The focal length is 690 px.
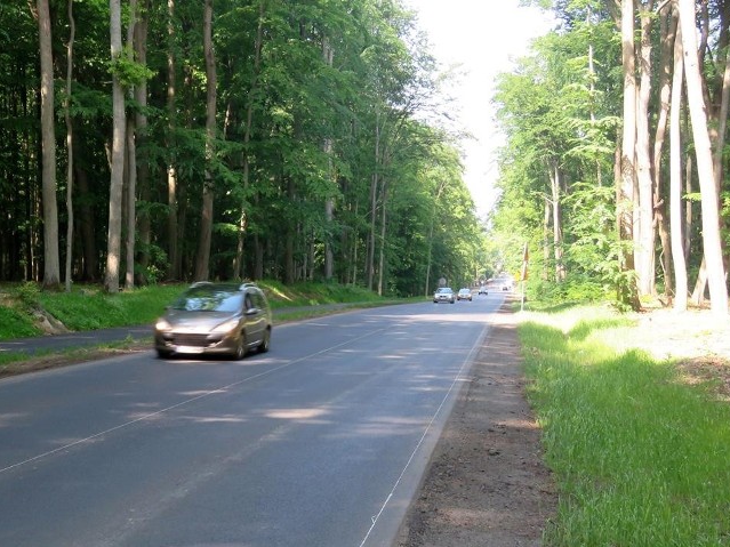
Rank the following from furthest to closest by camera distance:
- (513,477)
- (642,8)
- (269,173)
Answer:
(269,173) > (642,8) > (513,477)

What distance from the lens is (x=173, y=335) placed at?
1403 cm

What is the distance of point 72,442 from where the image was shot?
22.5 feet

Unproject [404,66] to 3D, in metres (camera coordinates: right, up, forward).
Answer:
(2.85, 14.94, 50.25)

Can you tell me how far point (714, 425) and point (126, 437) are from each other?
6.37 metres

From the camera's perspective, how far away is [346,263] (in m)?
57.7

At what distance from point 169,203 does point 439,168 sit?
151 feet

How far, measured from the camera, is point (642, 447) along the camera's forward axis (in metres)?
6.98

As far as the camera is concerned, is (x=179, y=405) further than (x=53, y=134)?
No

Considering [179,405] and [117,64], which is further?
[117,64]

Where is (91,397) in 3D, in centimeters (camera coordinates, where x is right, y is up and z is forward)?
(-381, -174, 942)

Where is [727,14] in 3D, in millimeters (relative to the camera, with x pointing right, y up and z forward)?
(14416, 10362, 28674)

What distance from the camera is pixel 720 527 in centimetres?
488

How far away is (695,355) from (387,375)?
20.4 ft

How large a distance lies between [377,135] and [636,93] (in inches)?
962

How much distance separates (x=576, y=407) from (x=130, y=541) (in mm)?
6367

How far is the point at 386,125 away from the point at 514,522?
49.5 meters

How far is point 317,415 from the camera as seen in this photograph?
8861 millimetres

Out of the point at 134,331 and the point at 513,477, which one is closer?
the point at 513,477

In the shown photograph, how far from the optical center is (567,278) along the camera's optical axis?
127 feet

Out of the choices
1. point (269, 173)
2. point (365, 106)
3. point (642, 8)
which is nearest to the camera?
point (642, 8)

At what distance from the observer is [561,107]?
38.8 meters

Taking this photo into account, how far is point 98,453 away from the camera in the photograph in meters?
6.50
